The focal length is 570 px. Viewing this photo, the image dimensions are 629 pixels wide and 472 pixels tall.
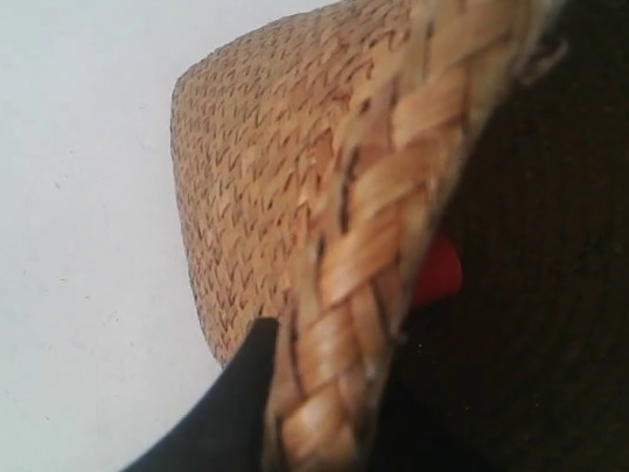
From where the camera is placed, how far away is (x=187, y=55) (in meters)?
0.406

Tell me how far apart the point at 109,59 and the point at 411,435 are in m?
0.376

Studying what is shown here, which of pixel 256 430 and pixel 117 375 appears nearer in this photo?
pixel 256 430

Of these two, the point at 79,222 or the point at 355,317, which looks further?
the point at 79,222

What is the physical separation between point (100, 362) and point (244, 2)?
0.914 ft

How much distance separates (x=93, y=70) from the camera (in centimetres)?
38.1

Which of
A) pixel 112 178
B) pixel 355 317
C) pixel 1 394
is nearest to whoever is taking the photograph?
pixel 355 317

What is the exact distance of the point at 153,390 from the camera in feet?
1.118

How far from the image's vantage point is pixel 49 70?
37.1 cm

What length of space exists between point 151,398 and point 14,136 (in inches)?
7.17

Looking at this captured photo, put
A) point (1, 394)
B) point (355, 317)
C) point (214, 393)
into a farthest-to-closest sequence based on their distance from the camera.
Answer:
point (1, 394), point (214, 393), point (355, 317)

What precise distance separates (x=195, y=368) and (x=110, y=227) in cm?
10.2

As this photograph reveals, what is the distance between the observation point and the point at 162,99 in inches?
15.38

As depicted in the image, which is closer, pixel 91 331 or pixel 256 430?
pixel 256 430

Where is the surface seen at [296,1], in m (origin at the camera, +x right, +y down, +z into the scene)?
(-0.014, -0.185, 0.447)

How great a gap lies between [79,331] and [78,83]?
0.162m

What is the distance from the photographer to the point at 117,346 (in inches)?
13.41

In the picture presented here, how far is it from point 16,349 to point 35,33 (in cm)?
20.6

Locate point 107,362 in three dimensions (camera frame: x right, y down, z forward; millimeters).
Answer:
(-120, 73, 337)

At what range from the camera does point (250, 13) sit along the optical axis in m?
0.431

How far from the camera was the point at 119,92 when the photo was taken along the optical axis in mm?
382

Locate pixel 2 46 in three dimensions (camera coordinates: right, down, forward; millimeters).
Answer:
(-202, -123, 365)

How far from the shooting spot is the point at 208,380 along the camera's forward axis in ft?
1.154
